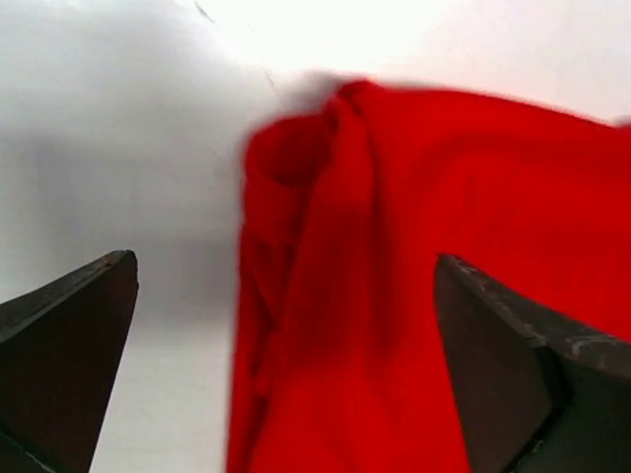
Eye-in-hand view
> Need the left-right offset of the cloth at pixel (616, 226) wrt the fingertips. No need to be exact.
14cm to the right
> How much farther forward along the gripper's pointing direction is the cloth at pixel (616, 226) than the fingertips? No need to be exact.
5cm
